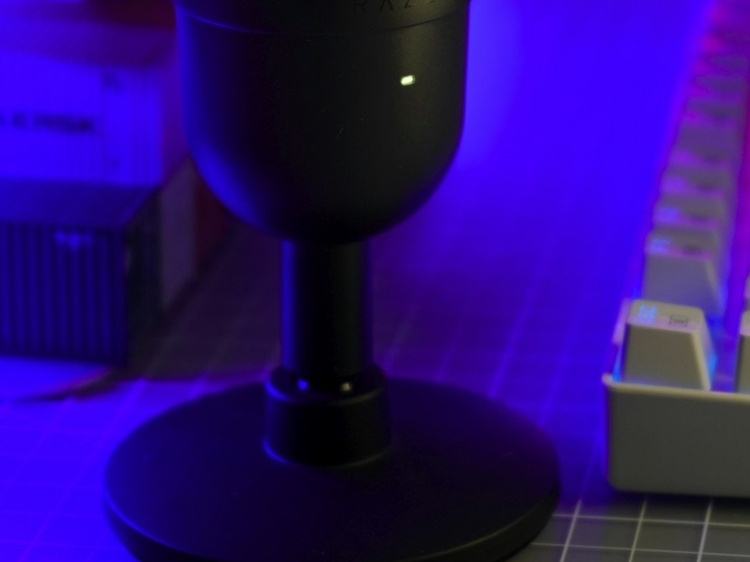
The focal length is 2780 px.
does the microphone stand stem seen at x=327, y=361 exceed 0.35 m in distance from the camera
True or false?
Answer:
True
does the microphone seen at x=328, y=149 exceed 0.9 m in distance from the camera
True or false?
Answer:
False
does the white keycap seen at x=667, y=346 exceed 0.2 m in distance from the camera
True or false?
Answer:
True
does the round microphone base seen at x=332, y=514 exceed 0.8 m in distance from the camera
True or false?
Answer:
False
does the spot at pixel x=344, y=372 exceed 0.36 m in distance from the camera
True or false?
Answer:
True
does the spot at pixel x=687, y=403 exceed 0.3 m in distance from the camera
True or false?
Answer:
True
